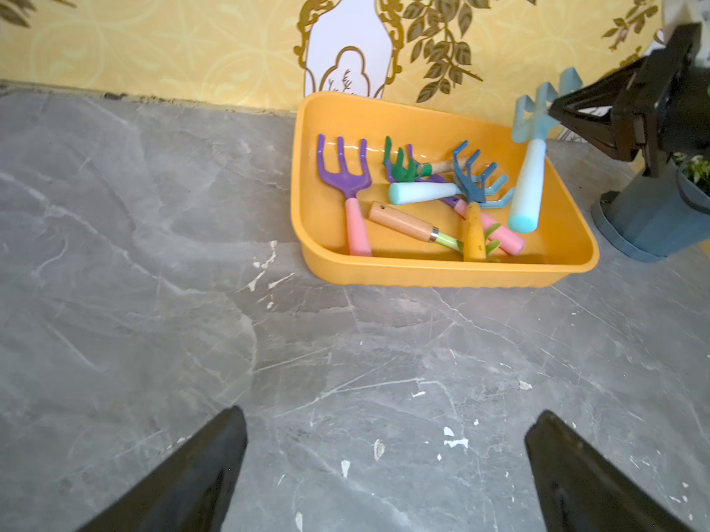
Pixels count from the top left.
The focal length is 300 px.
farther from camera: the point at <421, 211> or the point at <30, 262>? Answer: The point at <421, 211>
What's the camera depth reading for the point at <446, 216> (mm)? No need to be exact. Answer: Roughly 400 millimetres
How far is the point at <510, 444> located from the point at <446, 216> (mm)? No need to be exact. Answer: Roughly 257 millimetres
Depth estimate for the point at <131, 436>, please. [mm] No need to be exact. Answer: Roughly 233 millimetres
In this picture, how far from the camera is the point at <148, 457> (mm)? No need to be exact. Answer: Roughly 228 millimetres
